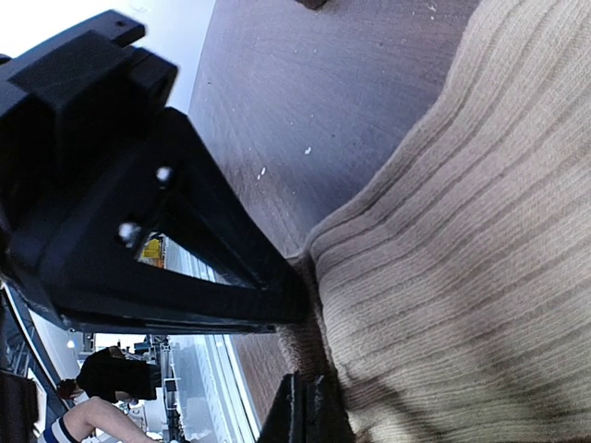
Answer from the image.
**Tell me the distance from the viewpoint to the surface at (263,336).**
16.3 cm.

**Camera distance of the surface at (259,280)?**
10.3 cm.

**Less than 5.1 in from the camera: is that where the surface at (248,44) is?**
No.

